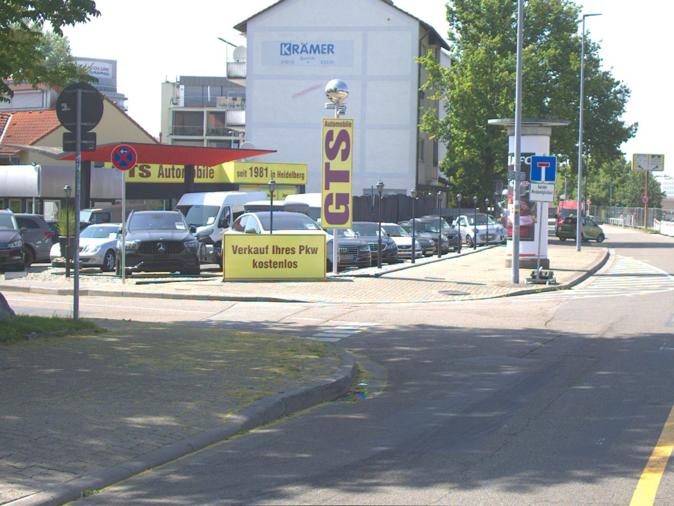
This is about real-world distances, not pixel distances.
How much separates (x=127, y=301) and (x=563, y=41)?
56.4 m

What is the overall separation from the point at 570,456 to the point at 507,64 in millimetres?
70302

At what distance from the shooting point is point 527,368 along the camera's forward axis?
50.5 feet

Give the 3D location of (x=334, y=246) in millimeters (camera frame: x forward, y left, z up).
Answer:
(33520, 61, 138)

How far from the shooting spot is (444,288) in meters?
32.2

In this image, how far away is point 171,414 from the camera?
11.1m

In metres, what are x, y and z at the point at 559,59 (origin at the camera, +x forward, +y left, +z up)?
(78.90, -12.13, 10.50)

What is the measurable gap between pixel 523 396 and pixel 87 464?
17.4 feet

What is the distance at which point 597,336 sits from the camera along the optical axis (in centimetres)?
1920

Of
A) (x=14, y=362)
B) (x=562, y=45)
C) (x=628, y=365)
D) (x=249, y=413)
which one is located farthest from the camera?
(x=562, y=45)

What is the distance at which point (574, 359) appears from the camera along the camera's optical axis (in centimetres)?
1622

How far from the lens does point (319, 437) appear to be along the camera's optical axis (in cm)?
1076

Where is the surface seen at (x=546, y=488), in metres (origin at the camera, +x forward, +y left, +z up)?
(8.62, -1.25, -1.39)

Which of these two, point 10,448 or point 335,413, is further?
point 335,413

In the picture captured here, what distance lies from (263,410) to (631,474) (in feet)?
11.3

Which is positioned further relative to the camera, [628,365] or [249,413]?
[628,365]

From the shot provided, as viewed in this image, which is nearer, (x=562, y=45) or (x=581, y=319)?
(x=581, y=319)

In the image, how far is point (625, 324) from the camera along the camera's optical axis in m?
21.4

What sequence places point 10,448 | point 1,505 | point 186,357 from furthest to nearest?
point 186,357, point 10,448, point 1,505

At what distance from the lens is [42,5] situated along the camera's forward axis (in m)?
16.6

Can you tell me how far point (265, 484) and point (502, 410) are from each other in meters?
3.83

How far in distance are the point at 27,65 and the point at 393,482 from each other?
42.6 feet

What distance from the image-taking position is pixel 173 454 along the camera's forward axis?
9.70 metres
